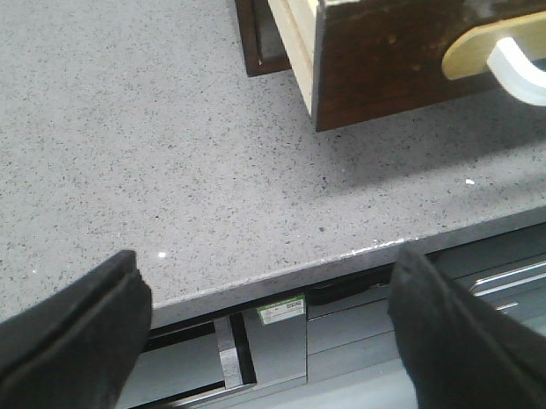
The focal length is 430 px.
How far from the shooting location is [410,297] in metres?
0.101

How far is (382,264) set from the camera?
12.35 inches

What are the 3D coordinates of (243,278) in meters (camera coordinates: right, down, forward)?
(-0.020, 0.050, 0.292)

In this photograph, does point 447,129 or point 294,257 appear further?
point 447,129

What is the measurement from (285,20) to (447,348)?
0.185m

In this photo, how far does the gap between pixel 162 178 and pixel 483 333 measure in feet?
0.952

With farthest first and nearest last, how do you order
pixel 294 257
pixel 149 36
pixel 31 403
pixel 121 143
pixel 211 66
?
pixel 149 36, pixel 211 66, pixel 121 143, pixel 294 257, pixel 31 403

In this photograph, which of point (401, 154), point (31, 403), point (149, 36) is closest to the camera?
point (31, 403)

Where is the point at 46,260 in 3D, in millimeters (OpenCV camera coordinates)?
(-160, 39, 309)

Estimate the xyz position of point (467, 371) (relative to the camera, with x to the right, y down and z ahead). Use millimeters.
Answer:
(35, 30, 80)

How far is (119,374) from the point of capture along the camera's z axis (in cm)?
9.4

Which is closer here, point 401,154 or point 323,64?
point 323,64

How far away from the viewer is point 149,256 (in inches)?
11.99

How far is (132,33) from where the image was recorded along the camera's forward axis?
16.60 inches

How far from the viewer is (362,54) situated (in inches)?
6.70

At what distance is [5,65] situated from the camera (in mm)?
414

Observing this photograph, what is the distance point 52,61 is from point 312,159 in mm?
274

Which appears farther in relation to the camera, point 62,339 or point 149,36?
point 149,36

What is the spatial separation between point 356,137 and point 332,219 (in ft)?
0.248

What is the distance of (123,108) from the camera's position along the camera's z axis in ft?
1.227

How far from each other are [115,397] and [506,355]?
3.02 inches

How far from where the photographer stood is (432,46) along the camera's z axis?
0.567 ft

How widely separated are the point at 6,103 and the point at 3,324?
387 millimetres
